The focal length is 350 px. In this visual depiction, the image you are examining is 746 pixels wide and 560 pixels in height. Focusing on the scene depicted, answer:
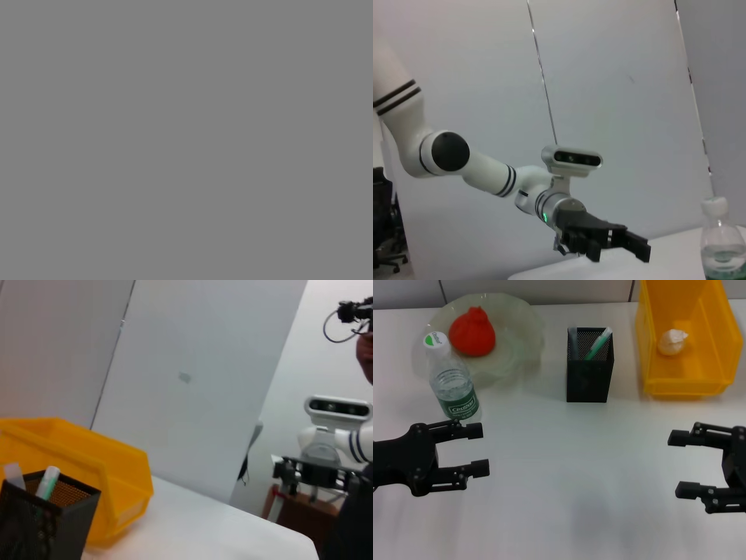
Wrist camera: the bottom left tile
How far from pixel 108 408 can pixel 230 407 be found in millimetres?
312

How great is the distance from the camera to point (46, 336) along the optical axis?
632 millimetres

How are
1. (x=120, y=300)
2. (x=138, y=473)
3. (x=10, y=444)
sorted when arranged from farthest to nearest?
(x=120, y=300)
(x=138, y=473)
(x=10, y=444)

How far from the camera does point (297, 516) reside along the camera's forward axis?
93.65 inches

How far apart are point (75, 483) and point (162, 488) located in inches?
17.17

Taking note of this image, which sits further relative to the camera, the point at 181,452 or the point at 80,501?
the point at 181,452

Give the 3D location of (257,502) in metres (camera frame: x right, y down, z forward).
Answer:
(0.596, 0.646, 2.847)

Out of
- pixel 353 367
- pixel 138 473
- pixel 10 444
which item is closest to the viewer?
pixel 10 444

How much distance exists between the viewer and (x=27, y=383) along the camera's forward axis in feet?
2.063

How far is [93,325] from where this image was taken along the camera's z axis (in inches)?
30.09

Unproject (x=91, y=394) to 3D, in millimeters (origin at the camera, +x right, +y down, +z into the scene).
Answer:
(-222, -66, 867)

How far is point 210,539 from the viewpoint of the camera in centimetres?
63.3

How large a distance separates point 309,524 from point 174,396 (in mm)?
1880

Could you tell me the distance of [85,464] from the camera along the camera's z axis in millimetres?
470

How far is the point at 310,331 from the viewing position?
104.01 inches

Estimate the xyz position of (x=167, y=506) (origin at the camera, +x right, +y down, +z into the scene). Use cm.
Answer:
(-3.1, 17.3, 72.4)

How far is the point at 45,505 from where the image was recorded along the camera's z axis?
33.4cm

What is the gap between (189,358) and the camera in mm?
869

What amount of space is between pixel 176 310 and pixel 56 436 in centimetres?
42.8

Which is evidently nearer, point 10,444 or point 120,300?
point 10,444

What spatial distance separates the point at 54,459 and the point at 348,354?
8.545 feet

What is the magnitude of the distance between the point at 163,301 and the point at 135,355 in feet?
0.477

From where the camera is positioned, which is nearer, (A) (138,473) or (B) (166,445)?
(A) (138,473)
